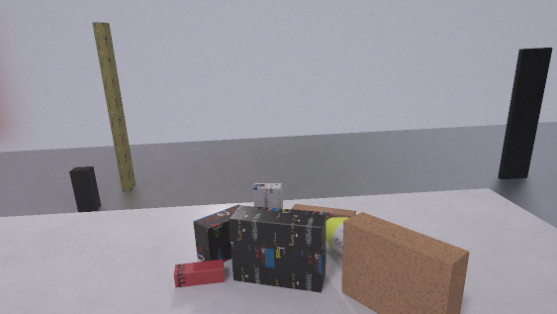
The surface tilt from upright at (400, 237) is 89 degrees.
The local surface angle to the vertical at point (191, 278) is 0 degrees.
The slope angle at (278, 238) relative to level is 90 degrees.
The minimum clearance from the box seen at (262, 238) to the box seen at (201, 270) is 1.0 cm.
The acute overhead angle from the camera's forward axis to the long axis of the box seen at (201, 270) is 81 degrees.
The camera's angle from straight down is 73 degrees.
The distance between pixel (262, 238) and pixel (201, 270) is 8.2 cm.
